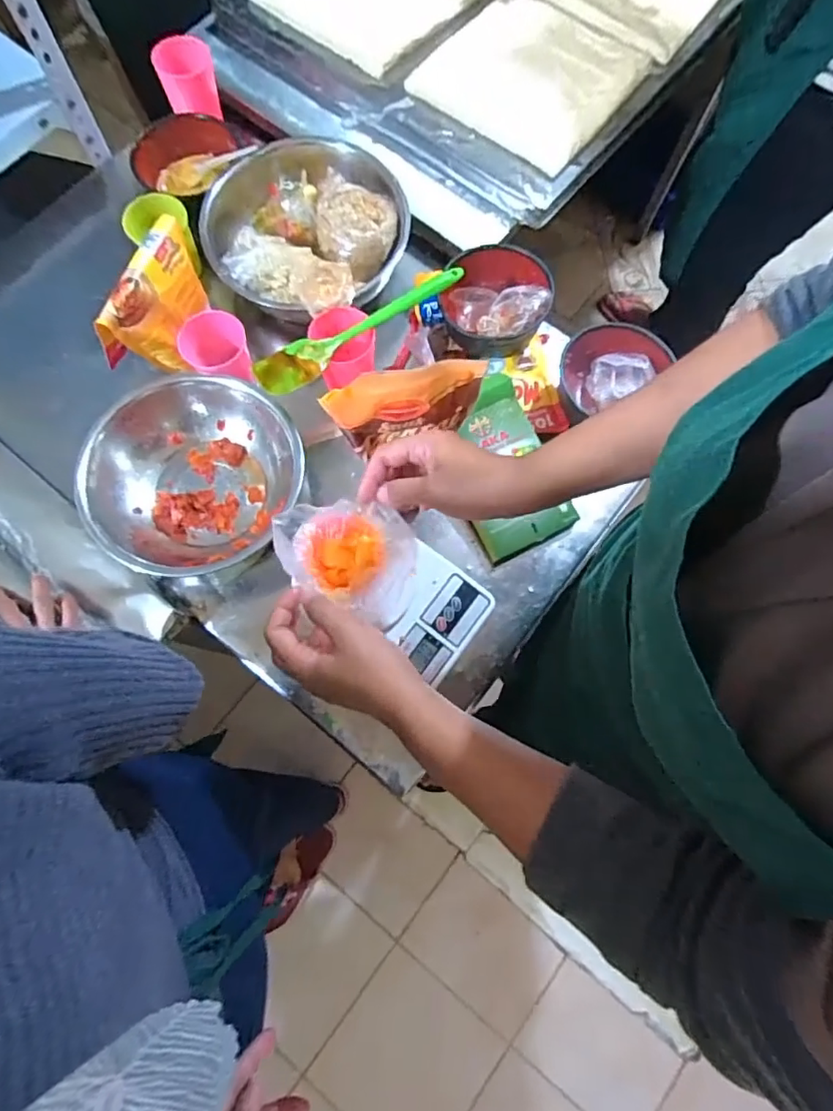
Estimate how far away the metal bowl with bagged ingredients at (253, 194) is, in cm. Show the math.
Endpoints: (198, 231), (409, 231)
True size ≈ 27.6 cm
Size in pixels = 409 - 198 = 211 px
Focal length ≈ 560 px
Distance from the camera = focal length · true size / size in pixels = 560 · 27.6 / 211 = 73.3 cm
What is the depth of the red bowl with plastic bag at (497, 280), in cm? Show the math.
Endpoints: (439, 298), (553, 298)
True size ≈ 14.5 cm
Size in pixels = 553 - 439 = 114 px
Distance from the camera = focal length · true size / size in pixels = 560 · 14.5 / 114 = 71.2 cm
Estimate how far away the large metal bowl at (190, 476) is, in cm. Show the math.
Endpoints: (74, 475), (306, 475)
True size ≈ 27.5 cm
Size in pixels = 306 - 74 = 232 px
Distance from the camera = focal length · true size / size in pixels = 560 · 27.5 / 232 = 66.4 cm
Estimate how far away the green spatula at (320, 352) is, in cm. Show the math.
Endpoints: (256, 379), (464, 275)
True size ≈ 26.4 cm
Size in pixels = √((464 - 256)² + (379 - 275)²) = 233 px
Distance from the camera = focal length · true size / size in pixels = 560 · 26.4 / 233 = 63.5 cm
